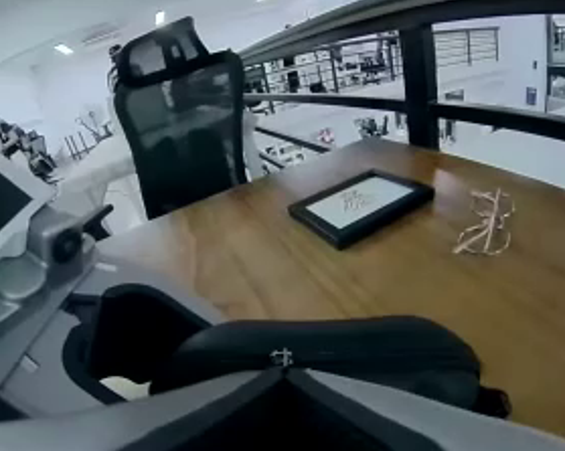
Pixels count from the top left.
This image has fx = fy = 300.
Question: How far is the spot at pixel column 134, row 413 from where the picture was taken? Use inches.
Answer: 2.6 inches.

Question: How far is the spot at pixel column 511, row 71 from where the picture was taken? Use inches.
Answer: 171.7 inches.

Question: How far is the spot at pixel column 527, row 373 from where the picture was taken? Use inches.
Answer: 6.0 inches.

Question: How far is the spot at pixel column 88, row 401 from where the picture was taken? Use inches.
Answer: 3.8 inches.

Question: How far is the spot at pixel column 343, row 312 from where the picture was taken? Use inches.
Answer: 9.5 inches.

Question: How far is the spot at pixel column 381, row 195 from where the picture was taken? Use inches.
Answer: 14.6 inches.

